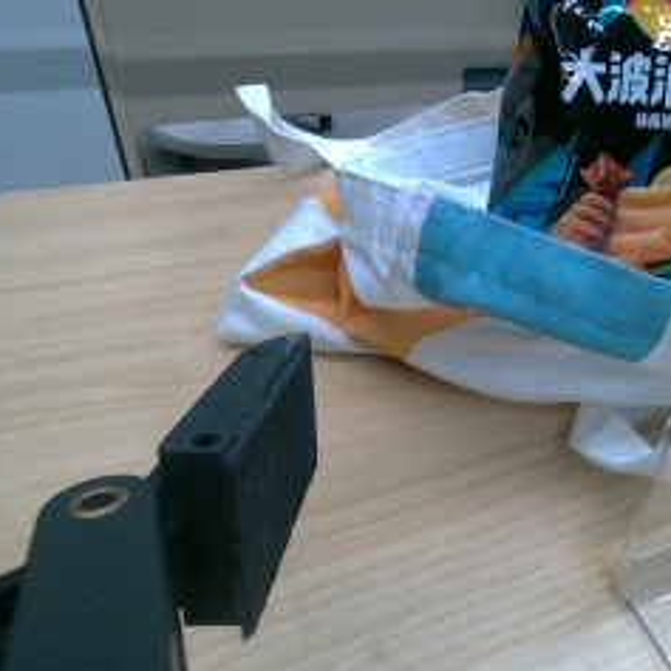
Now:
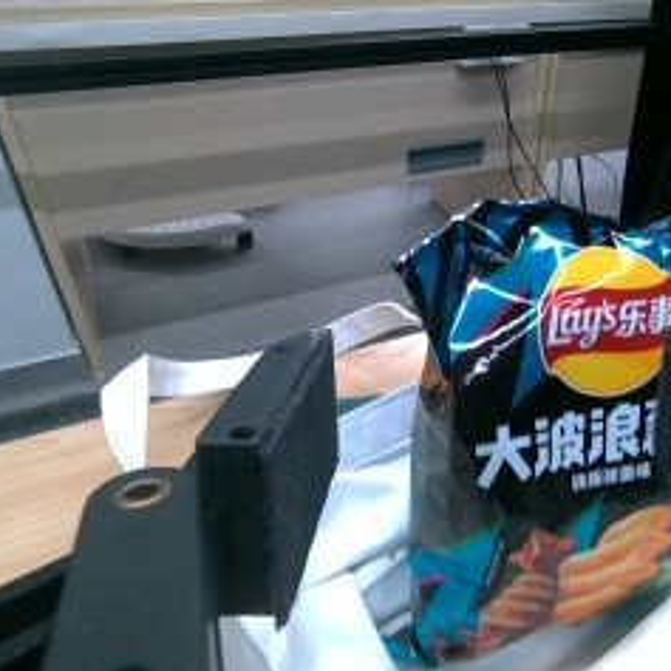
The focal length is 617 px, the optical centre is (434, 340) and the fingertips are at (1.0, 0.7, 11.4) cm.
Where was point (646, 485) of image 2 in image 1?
out of view
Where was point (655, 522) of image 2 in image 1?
out of view
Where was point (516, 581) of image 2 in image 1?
[583, 198]
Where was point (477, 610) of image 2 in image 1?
[550, 225]
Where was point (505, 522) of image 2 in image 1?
[580, 138]
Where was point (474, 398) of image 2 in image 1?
[563, 22]
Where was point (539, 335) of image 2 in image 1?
out of view
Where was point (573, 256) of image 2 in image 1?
out of view
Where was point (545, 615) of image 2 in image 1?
[603, 243]
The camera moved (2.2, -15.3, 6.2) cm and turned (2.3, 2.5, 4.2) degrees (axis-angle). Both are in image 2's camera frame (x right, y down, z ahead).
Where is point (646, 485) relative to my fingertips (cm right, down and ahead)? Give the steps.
Match in image 1: out of view, so can't triangulate
Depth by eye ~ 24.4 cm
Right of the camera = (x - centre x) * depth / focal length = (646 - 434) * 24.4 / 617 = 8.4 cm
Down from the camera = (y - centre y) * depth / focal length = (485 - 340) * 24.4 / 617 = 5.7 cm
From the fingertips = (right, down, depth) - fingertips = (8.4, 5.7, 24.4) - (1.0, 0.7, 11.4) = (7.4, 5.0, 13.0) cm
Between the fingers? no
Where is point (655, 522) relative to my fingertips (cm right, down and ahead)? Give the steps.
Match in image 1: out of view, so can't triangulate
Depth by eye ~ 25.1 cm
Right of the camera = (x - centre x) * depth / focal length = (655 - 434) * 25.1 / 617 = 9.0 cm
Down from the camera = (y - centre y) * depth / focal length = (522 - 340) * 25.1 / 617 = 7.4 cm
From the fingertips = (right, down, depth) - fingertips = (9.0, 7.4, 25.1) - (1.0, 0.7, 11.4) = (8.0, 6.7, 13.7) cm
Between the fingers? no
